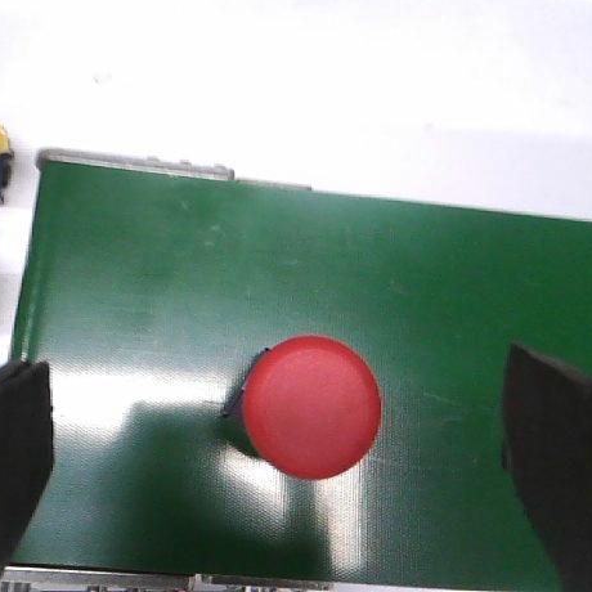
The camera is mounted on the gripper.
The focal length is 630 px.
[request] Tell me the distance between the camera and the red button at column 312, row 406. Use inches. A rough figure will do.
[reply] ~6 inches
